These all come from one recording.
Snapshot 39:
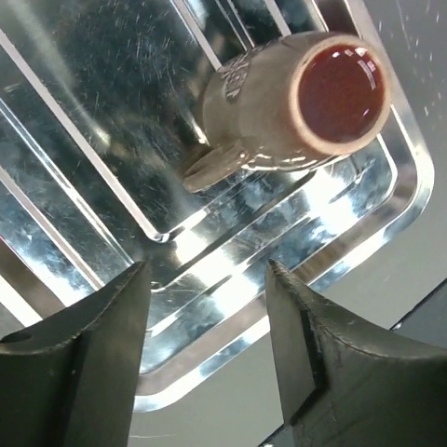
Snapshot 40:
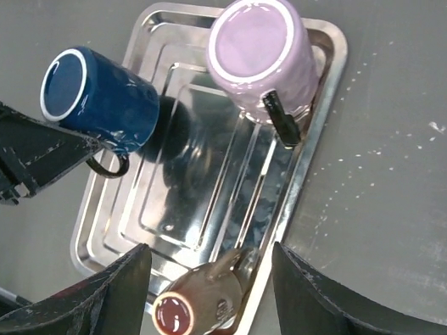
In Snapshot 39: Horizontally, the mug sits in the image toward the right.
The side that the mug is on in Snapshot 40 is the left.
